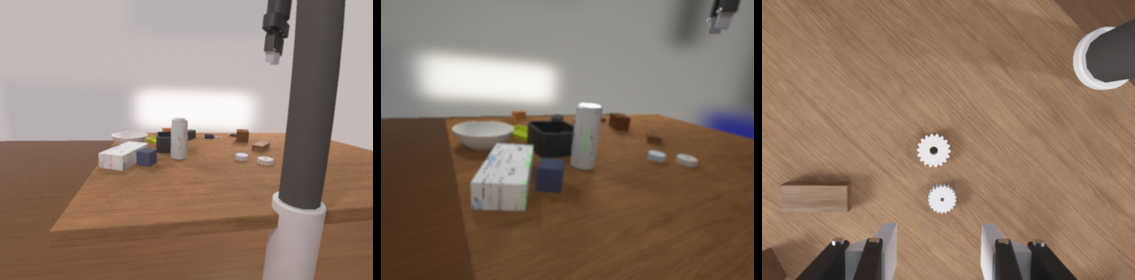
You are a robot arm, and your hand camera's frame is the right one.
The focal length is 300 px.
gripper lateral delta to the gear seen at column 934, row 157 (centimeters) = left 0.9
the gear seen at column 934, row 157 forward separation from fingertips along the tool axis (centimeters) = 29.2
